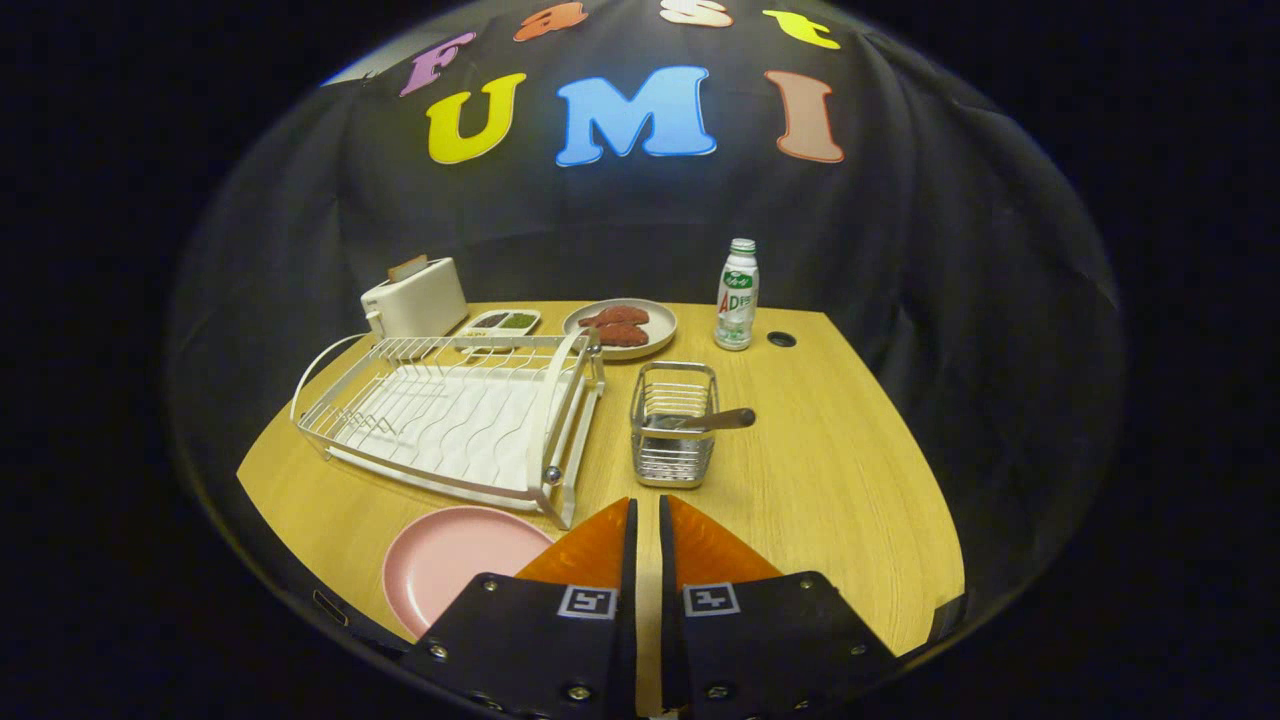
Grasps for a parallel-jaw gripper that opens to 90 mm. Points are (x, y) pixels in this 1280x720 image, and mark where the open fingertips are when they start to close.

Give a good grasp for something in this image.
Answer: [[627, 403], [720, 396]]

